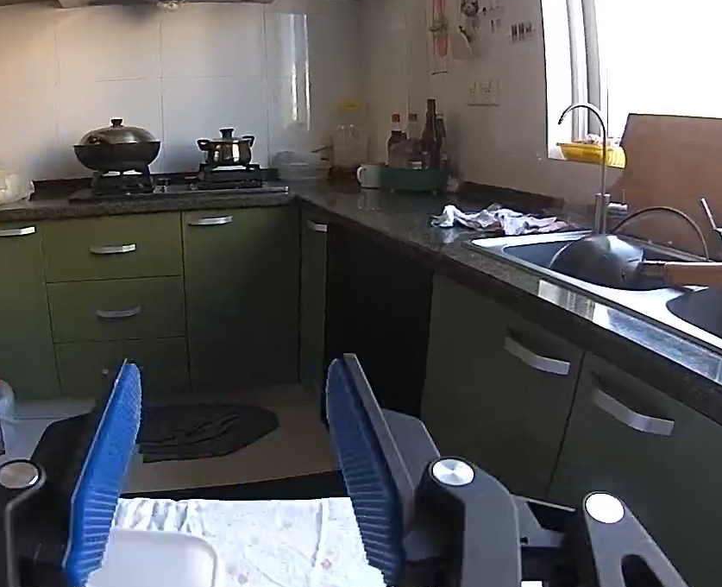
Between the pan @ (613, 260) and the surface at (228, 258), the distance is one hundred twenty-four centimetres.
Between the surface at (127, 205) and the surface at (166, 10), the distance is ninety-five centimetres.
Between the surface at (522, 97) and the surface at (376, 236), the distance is seventy centimetres.
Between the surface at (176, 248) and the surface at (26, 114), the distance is ninety-four centimetres.
